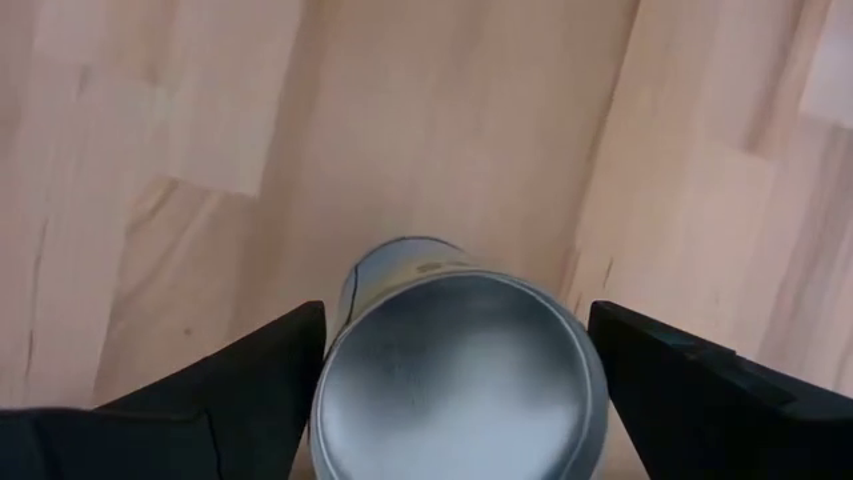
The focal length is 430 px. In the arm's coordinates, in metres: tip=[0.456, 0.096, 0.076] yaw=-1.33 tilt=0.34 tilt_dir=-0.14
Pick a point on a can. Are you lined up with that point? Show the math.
Can: pixel (460, 395)
Where the gripper would land: (464, 316)
Error right in the picture: about -0.003 m
Error up in the picture: about -0.017 m
Picture right, in the arm's axes = (cos(yaw), sin(yaw)) = (cos(-1.33), sin(-1.33)) = (0.238, -0.971)
Picture up, in the arm's axes = (-sin(yaw), cos(yaw)) = (0.971, 0.238)
Move = error right * picture right + error up * picture up = -0.003 * (0.238, -0.971) + (-0.017) * (0.971, 0.238) = (-0.017, -0.001) m
New position = tip + move = (0.456, 0.096) + (-0.017, -0.001) = (0.439, 0.095) m
Distance to move = sqrt((-0.017)^2 + (-0.001)^2) = 0.017 m
Lined up (within 0.02 m)? 0.017 < 0.02, so yes
